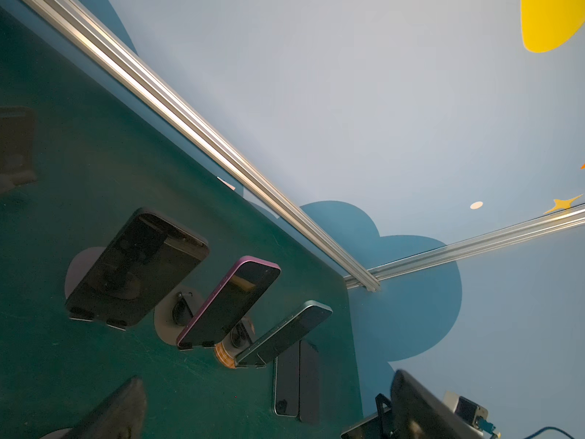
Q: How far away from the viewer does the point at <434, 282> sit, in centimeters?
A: 76.3 centimeters
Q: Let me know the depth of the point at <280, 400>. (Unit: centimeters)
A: 42.5 centimeters
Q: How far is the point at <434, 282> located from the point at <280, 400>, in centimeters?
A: 57.0 centimeters
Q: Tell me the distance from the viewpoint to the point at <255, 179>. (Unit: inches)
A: 18.7 inches
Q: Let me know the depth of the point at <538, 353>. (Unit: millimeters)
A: 581 millimeters
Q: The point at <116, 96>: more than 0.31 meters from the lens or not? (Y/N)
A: Y
